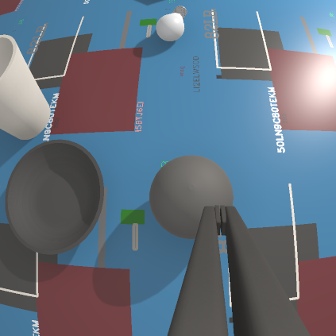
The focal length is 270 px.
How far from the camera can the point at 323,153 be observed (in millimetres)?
207

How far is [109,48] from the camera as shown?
0.853ft

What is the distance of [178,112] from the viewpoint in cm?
22.9

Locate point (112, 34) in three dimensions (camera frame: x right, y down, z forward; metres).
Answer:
(-0.065, -0.146, 0.267)

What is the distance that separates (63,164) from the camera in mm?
216

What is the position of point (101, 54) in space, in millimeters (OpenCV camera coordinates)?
(-71, -118, 258)

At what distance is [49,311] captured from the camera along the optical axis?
0.18m

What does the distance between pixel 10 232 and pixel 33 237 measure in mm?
37

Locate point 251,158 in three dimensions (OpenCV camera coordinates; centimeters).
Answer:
(6.8, -0.8, 21.1)

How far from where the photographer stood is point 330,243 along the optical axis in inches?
7.20

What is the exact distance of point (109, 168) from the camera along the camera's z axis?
0.22m

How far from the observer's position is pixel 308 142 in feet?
0.69

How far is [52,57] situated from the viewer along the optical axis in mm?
264
